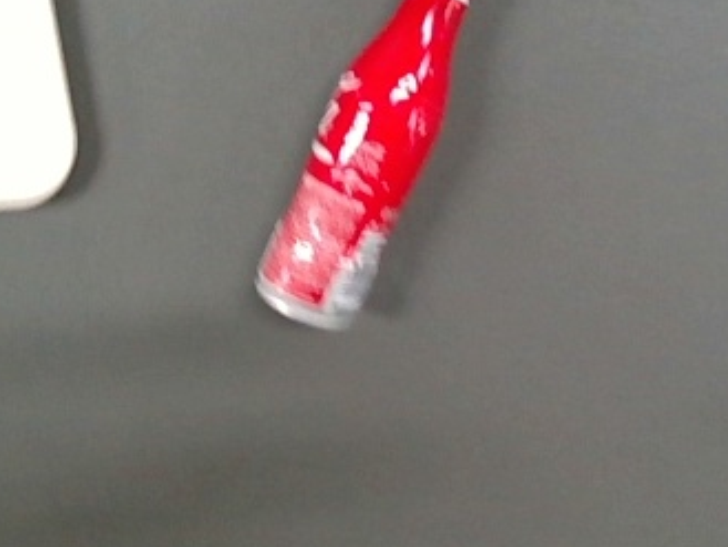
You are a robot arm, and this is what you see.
The picture puts the point at [333, 510] at a depth of 48.4 centimetres.
The z-distance from the camera to the point at [69, 370] is 48.1 centimetres.
The point at [494, 69] sits 42.4 centimetres from the camera.
